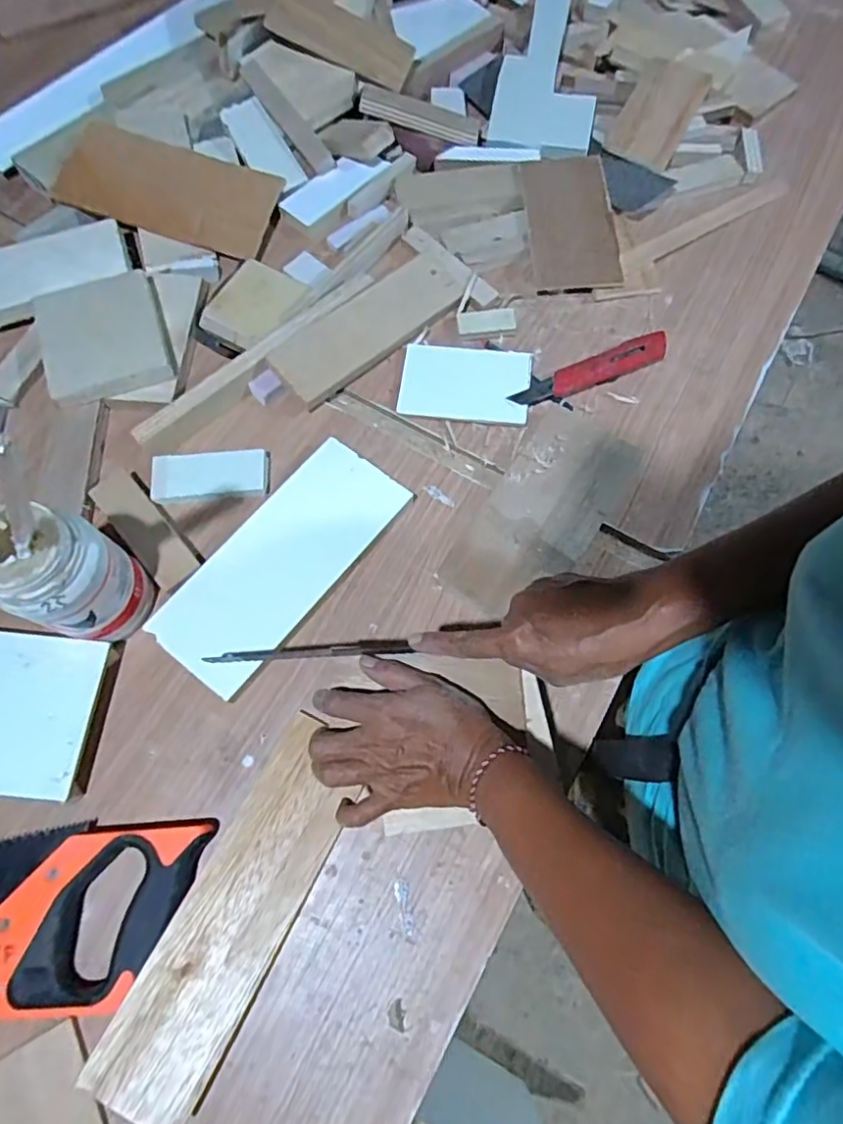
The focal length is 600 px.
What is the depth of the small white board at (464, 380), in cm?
58.1
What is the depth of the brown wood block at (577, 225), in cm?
63.6
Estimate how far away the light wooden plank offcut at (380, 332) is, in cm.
58.7
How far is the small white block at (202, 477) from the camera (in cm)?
54.1
